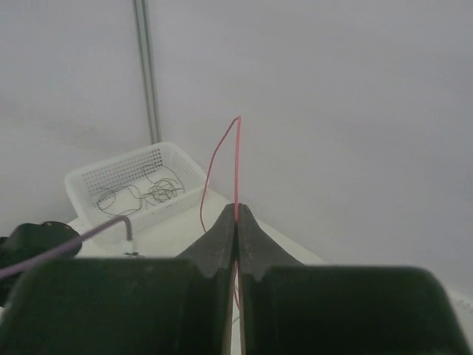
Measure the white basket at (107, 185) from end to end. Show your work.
Actual span ≈ 35.5 cm
Edges: (76, 211), (201, 169)
Apparent span = √((201 - 76)² + (211 - 169)²) = 132 px
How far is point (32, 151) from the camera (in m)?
0.71
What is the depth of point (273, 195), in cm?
79.8
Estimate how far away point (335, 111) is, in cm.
56.9
